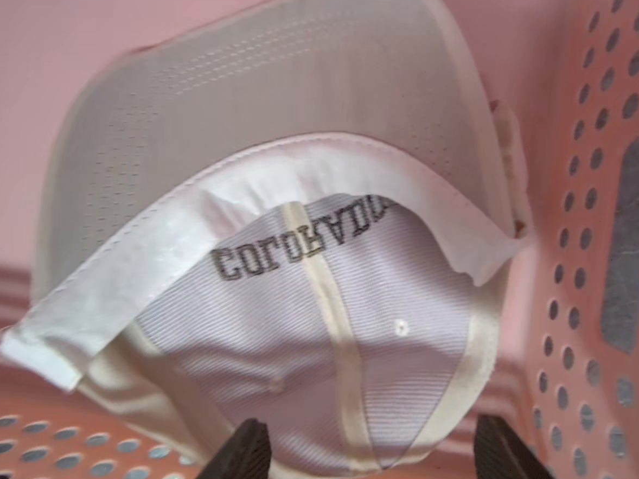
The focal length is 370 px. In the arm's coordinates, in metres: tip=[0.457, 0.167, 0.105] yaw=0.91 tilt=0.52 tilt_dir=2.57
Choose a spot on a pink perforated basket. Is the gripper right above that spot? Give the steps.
Pink perforated basket: pixel (603, 10)
Where the gripper would land: (378, 359)
Error right in the picture ≈ 0.095 m
Error up in the picture ≈ 0.141 m
Picture right, in the arm's axes = (cos(yaw), sin(yaw)) = (cos(0.91), sin(0.91)) = (0.614, 0.790)
Picture up, in the arm's axes = (-sin(yaw), cos(yaw)) = (-0.790, 0.614)
Move = error right × picture right + error up × picture up = 0.095 × (0.614, 0.790) + 0.141 × (-0.790, 0.614) = (-0.053, 0.162) m
New position = tip + move = (0.457, 0.167) + (-0.053, 0.162) = (0.404, 0.329) m
Length of the move = √((-0.053)² + 0.162²) = 0.170 m
Lined up (within 0.02 m)? 0.170 ≥ 0.02, so no
